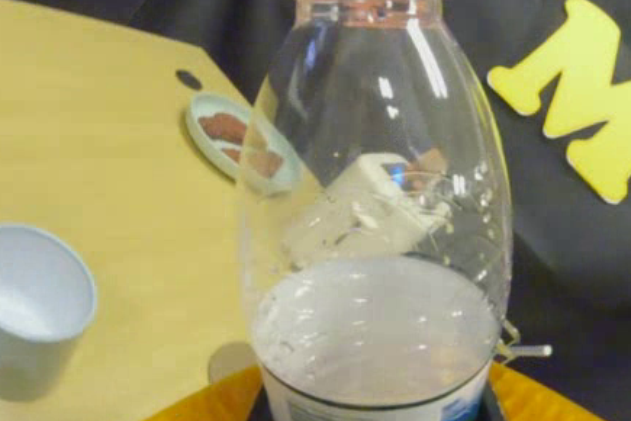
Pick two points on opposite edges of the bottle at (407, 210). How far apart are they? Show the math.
Real span ≈ 5.8 cm
Edge pixels: (238, 217), (510, 206)
Apparent span = √((510 − 238)² + (217 − 206)²) = 272 px
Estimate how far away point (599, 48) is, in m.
0.788
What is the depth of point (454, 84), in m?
0.090
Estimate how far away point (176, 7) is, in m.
1.017
